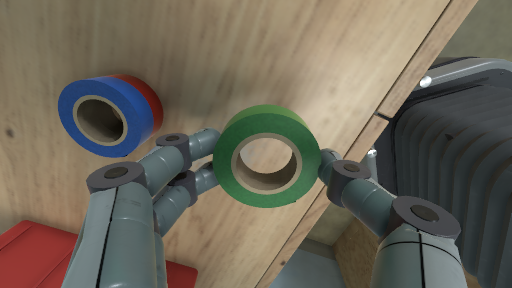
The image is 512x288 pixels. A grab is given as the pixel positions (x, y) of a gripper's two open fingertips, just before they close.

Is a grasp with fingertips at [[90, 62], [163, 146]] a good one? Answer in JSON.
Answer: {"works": true}

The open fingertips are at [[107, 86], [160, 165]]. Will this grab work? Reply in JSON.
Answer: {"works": false, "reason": "finger_hits_object"}

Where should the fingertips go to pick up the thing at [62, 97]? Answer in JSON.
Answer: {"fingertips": [[92, 64], [151, 152]]}

